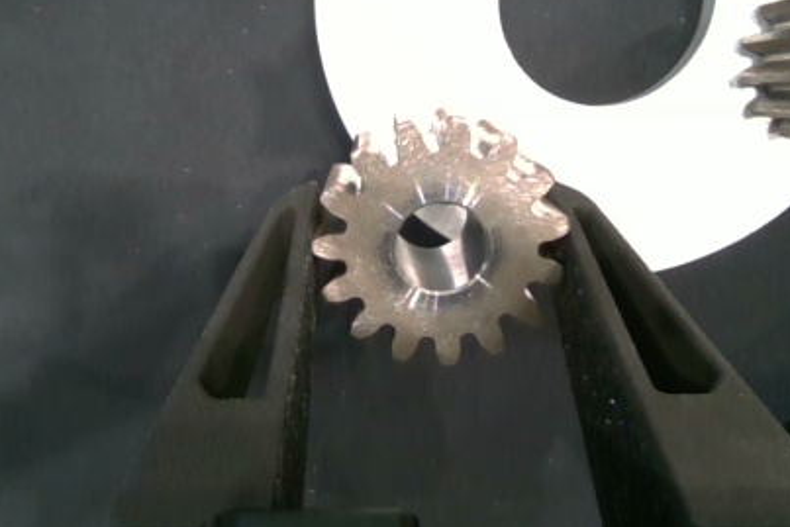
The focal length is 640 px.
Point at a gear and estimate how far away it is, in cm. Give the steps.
Position in the image: (440, 251)
Endpoints: (424, 337), (459, 119)
Size in the image = √((459 - 424)² + (337 - 119)²) = 221 px
Actual size ≈ 3.7 cm
Distance = focal length × actual size / size in the image = 640 × 3.7 / 221 = 10.7 cm
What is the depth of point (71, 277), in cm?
17.8
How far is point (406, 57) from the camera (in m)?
0.153
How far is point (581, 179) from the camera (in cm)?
15.6
